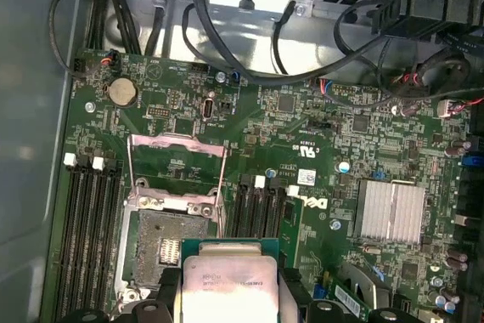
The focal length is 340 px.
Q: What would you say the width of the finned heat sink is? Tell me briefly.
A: Around 4.8 centimetres, I'd say.
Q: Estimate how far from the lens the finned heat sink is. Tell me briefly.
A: Maybe 24.4 centimetres.
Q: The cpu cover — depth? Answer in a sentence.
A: The depth is 25.1 centimetres.
